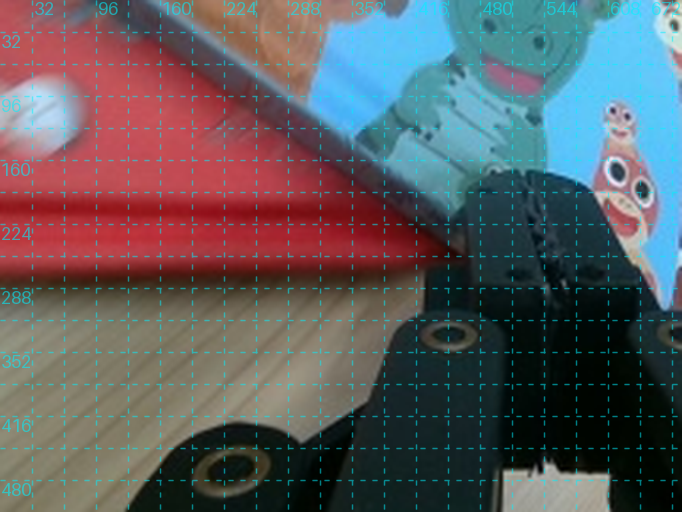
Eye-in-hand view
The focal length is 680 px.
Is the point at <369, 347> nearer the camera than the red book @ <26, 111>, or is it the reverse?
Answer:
the red book @ <26, 111>
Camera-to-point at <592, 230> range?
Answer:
8.3 centimetres
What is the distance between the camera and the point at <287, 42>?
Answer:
9.5 centimetres
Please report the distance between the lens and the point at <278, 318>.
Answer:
11.3 centimetres
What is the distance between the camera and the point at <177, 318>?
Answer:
10.8 centimetres
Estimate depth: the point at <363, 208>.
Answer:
10.0 centimetres
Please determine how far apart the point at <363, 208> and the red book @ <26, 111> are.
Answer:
4.5 centimetres
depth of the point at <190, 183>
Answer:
10.0 centimetres
